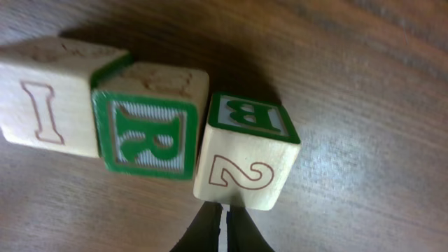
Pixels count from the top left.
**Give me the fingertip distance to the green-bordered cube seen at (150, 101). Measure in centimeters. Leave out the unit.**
5.6

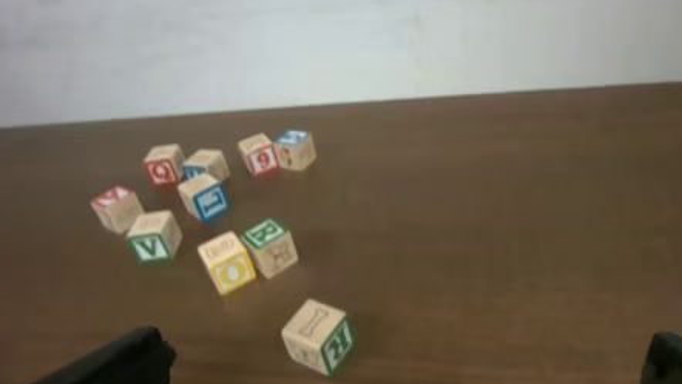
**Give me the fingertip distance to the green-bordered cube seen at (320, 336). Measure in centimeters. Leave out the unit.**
21.9

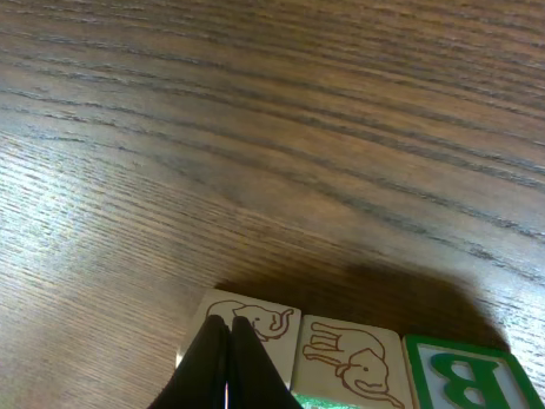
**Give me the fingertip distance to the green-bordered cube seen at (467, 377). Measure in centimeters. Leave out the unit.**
6.5

